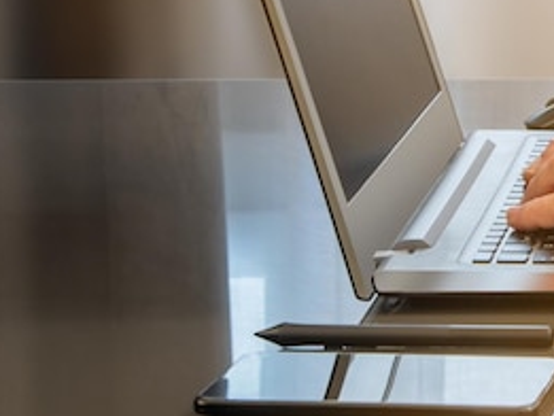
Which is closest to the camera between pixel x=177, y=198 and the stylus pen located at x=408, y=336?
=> stylus pen located at x=408, y=336
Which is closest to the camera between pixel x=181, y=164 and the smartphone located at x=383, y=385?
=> smartphone located at x=383, y=385
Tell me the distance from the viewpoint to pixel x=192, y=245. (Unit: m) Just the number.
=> 1.37
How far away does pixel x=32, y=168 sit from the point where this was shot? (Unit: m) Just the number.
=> 1.52
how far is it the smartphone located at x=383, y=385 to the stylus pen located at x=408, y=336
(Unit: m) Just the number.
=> 0.05
